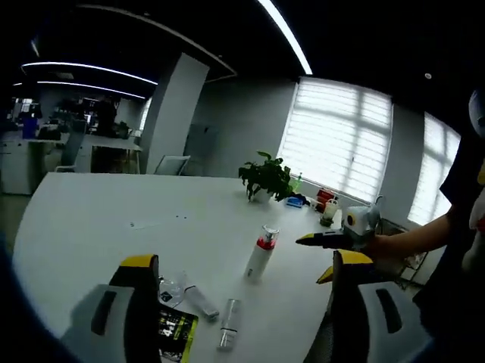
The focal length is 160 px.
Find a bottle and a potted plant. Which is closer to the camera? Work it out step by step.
Bottle: at (265, 243), depth: about 35.1 cm
Potted plant: at (267, 179), depth: about 101.8 cm
Compare the depths: 35.1 < 101.8
Closer: bottle
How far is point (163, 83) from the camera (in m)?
2.29
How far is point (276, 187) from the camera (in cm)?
102.4
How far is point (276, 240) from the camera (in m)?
0.65
